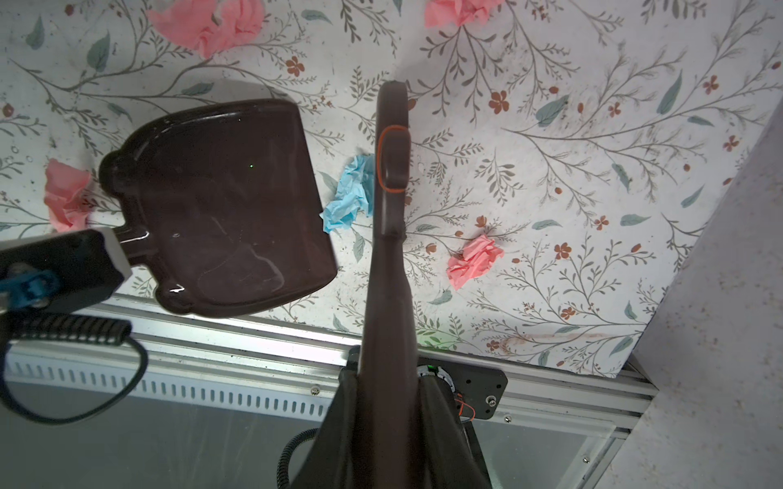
What length does the pink scrap at (469, 265) have? In centimeters, please. approx. 5.6 centimeters
Does the pink scrap at (469, 265) measure less than 5 centimeters from side to side? yes
From this vantage point, how far off is the pink scrap at (469, 265)? In centimeters, please. approx. 27.9 centimeters
